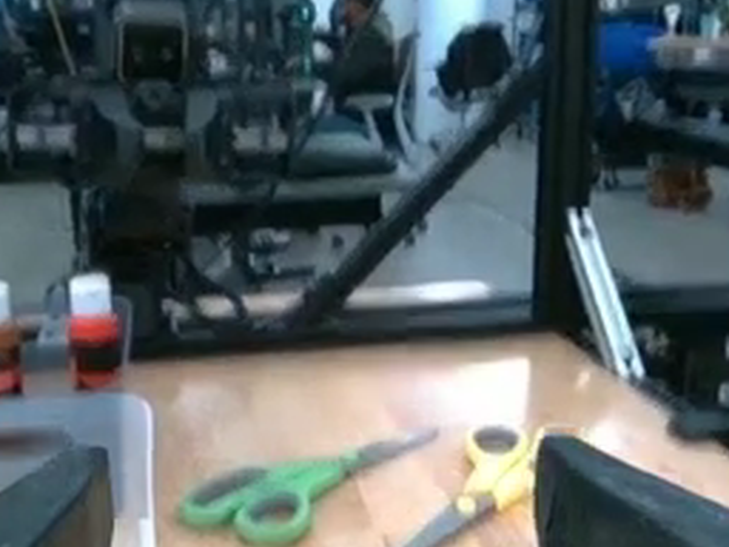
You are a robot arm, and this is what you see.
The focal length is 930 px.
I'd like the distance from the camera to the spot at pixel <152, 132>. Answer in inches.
23.1 inches, roughly.
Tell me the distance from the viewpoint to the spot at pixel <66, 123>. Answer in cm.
56.8 centimeters or so.
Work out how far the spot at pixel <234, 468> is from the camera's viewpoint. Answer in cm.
The spot at pixel <234, 468> sits about 56.2 centimeters away.
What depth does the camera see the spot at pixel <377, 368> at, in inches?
It's roughly 28.9 inches from the lens.
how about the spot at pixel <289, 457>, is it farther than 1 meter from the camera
No.
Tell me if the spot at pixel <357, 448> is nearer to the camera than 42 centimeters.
No.
